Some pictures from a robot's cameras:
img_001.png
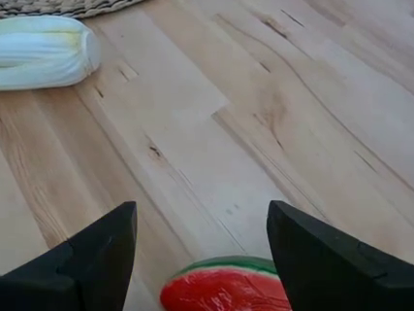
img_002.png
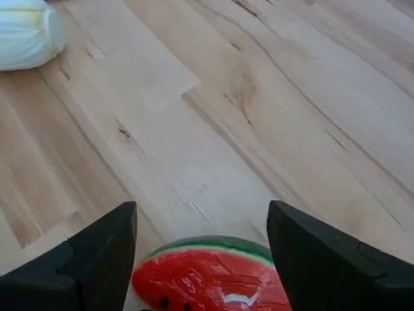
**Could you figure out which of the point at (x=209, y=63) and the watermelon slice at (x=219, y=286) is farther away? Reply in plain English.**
That's the point at (x=209, y=63).

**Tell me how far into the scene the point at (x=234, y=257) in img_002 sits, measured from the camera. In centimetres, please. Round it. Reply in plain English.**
Roughly 16 cm from the viewpoint.

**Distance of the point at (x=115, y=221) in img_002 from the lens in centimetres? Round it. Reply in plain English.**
Somewhere near 9 cm.

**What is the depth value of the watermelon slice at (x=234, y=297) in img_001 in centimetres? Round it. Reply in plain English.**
17 cm, roughly.

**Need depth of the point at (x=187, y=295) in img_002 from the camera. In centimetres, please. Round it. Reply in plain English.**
17 cm, roughly.

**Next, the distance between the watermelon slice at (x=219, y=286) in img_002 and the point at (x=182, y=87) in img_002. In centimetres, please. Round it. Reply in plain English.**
15 cm

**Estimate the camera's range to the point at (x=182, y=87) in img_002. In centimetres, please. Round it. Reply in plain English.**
Somewhere near 25 cm.

